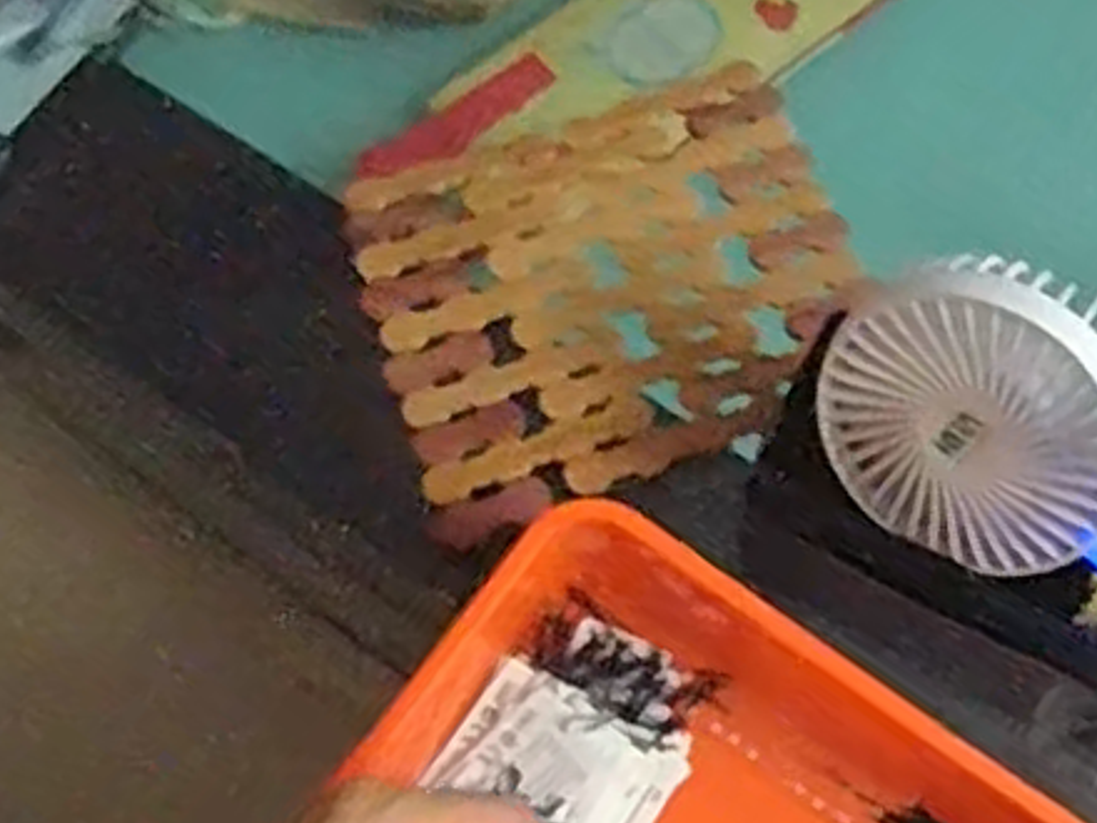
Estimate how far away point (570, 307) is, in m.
0.550
